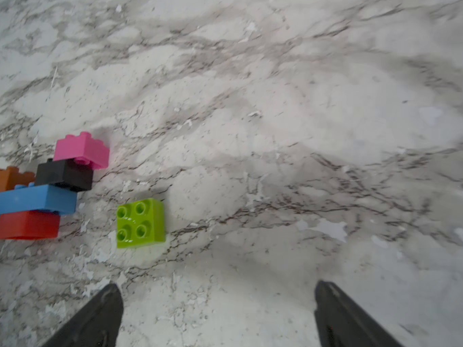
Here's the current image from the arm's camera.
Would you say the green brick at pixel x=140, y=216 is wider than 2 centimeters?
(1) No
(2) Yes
(2)
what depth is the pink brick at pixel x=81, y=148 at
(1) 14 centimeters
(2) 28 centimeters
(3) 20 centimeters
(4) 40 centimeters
(3)
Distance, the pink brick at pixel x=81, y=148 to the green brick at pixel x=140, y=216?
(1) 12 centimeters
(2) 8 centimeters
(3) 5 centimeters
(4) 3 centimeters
(2)
